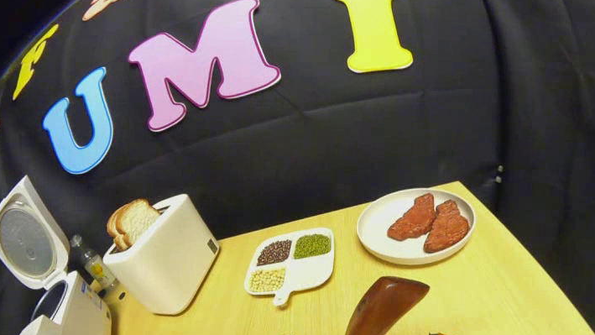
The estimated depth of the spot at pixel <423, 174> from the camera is 0.68m.
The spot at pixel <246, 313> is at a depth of 0.36m.
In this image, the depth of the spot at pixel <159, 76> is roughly 0.60m.
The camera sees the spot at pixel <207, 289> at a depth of 0.45m.
